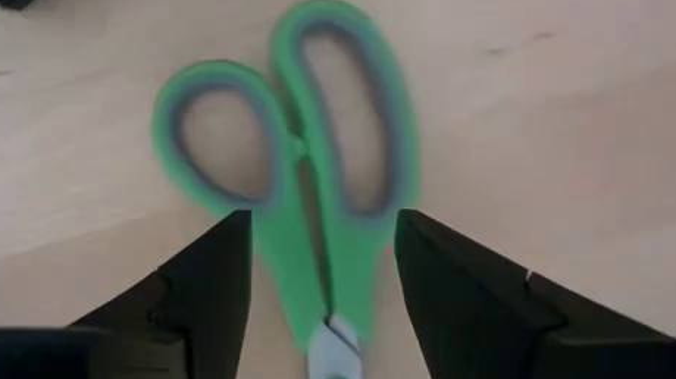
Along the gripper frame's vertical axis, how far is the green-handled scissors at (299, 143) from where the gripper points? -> up: 0.9 cm
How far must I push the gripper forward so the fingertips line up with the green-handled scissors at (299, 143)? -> 3.6 cm
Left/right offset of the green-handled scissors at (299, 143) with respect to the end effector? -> left: 0.1 cm
